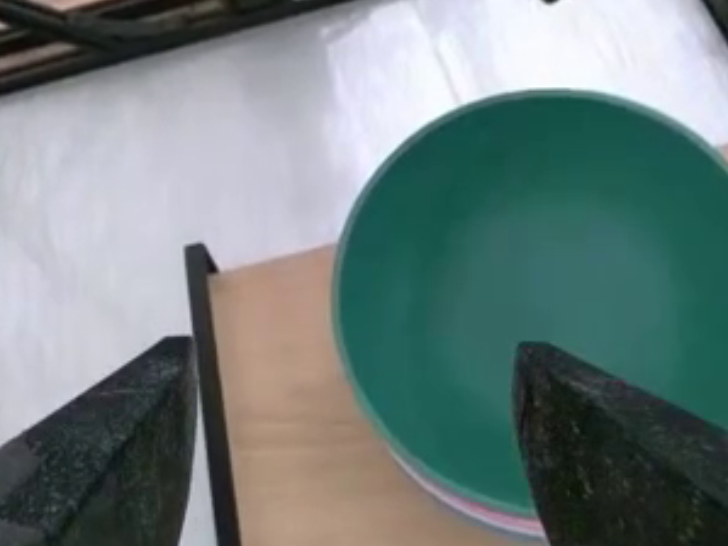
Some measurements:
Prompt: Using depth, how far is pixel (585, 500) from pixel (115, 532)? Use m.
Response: Around 0.050 metres

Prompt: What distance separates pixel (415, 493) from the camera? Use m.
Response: Around 0.384 metres

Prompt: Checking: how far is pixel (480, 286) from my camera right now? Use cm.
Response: Around 34.5 centimetres

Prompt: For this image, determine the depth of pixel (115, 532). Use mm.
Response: Around 71 millimetres

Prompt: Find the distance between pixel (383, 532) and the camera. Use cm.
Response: Around 37.8 centimetres

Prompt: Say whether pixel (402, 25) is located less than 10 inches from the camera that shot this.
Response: No

